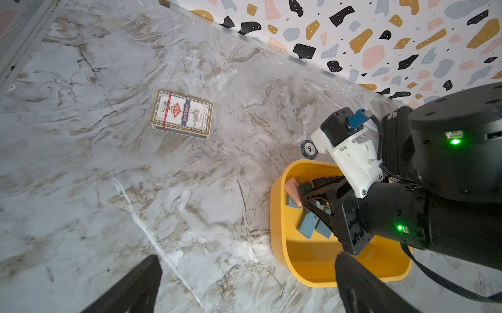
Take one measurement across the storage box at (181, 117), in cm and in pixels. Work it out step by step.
Real span ≈ 6.3 cm
Opposite edges: (178, 133), (187, 95)
Span in pixels = √((187 - 178)² + (133 - 95)²) = 39 px
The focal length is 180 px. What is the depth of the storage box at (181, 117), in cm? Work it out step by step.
Depth = focal length × real span / span in pixels = 180 × 6.3 / 39 = 29.1 cm
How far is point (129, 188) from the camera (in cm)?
24.6
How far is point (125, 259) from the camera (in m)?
0.22
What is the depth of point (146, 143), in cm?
27.0
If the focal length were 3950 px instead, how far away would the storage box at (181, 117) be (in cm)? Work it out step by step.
Depth = focal length × real span / span in pixels = 3950 × 6.3 / 39 = 638.1 cm
